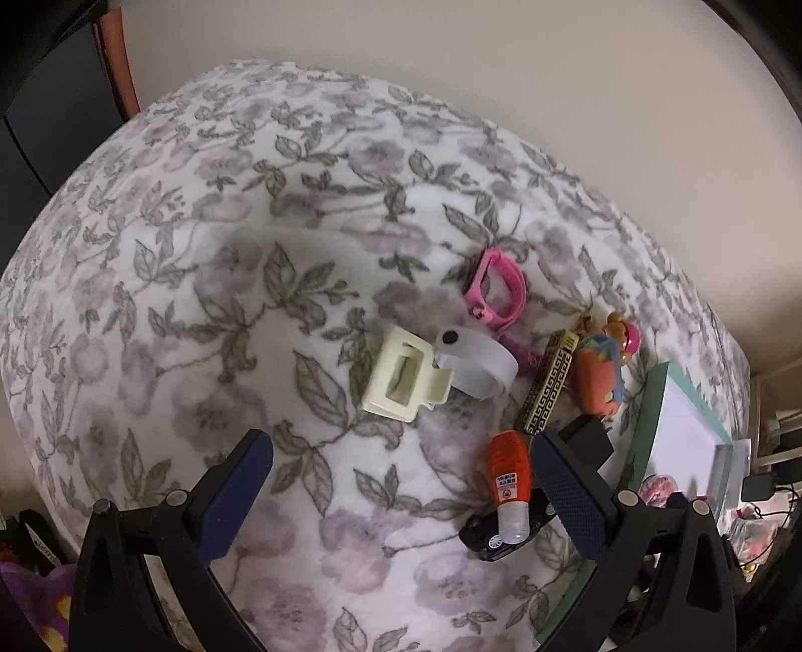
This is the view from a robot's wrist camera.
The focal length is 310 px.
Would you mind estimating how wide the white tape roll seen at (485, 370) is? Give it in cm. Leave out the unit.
5.6
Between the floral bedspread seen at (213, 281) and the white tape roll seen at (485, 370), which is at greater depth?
floral bedspread
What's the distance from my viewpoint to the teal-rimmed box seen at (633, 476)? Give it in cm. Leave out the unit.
19.3
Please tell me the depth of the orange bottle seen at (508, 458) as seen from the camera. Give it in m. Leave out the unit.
0.179
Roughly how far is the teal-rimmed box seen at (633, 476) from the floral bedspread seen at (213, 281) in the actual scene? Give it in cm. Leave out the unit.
39.0
